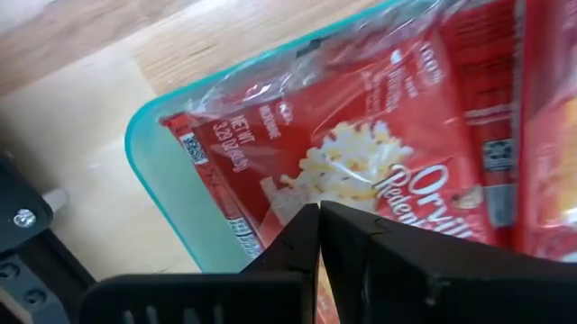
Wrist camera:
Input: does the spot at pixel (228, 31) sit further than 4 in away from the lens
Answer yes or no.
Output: yes
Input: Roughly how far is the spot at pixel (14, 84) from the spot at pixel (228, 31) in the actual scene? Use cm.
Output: 11.0
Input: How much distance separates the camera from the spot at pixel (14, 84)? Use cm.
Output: 14.5
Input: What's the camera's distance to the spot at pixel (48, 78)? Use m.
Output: 0.147
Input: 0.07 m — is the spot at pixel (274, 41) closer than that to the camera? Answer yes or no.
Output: no
